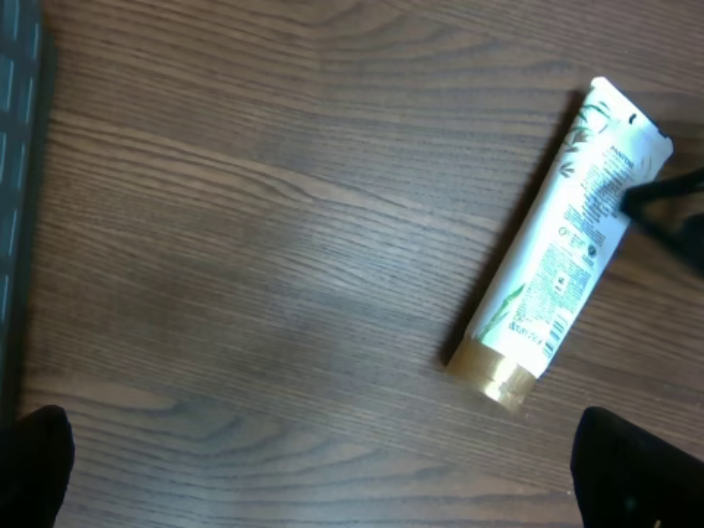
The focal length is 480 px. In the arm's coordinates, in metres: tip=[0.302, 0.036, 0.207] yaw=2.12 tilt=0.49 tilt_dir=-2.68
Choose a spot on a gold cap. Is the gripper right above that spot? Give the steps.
Gold cap: at (496, 376)
Where the gripper would land: (296, 327)
Error right in the picture ≈ 0.115 m
Error up in the picture ≈ -0.023 m
Picture right, in the arm's axes = (cos(yaw), sin(yaw)) = (cos(2.12), sin(2.12)) = (-0.522, 0.853)
Picture up, in the arm's axes = (-sin(yaw), cos(yaw)) = (-0.853, -0.522)
Move = error right · picture right + error up · picture up = 0.115 · (-0.522, 0.853) + (-0.023) · (-0.853, -0.522) = (-0.040, 0.110) m
Target = tip + move = (0.302, 0.036) + (-0.040, 0.110) = (0.262, 0.146) m
Length of the move = √((-0.040)² + 0.110²) = 0.117 m
Lined up (within 0.02 m)? 0.117 ≥ 0.02, so no
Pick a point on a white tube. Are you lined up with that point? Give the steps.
White tube: at (616, 151)
Where the gripper would land: (296, 327)
Error right in the picture ≈ 0.192 m
Error up in the picture ≈ 0.111 m
Picture right, in the arm's axes = (cos(yaw), sin(yaw)) = (cos(2.12), sin(2.12)) = (-0.522, 0.853)
Picture up, in the arm's axes = (-sin(yaw), cos(yaw)) = (-0.853, -0.522)
Move = error right · picture right + error up · picture up = 0.192 · (-0.522, 0.853) + 0.111 · (-0.853, -0.522) = (-0.195, 0.106) m
Target = tip + move = (0.302, 0.036) + (-0.195, 0.106) = (0.107, 0.142) m
Length of the move = √((-0.195)² + 0.106²) = 0.222 m
Lined up (within 0.02 m)? 0.222 ≥ 0.02, so no
